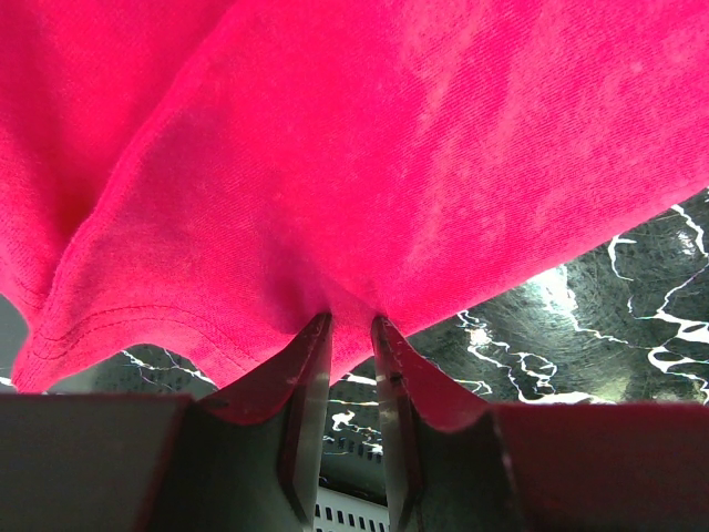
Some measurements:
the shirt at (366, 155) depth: 0.097 m.
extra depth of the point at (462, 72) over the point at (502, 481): 0.044 m.
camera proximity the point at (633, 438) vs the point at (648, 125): The point at (633, 438).
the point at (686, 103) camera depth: 0.087 m.
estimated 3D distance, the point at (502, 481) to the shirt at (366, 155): 0.074 m.
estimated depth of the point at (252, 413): 0.065 m.
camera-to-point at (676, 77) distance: 0.084 m.
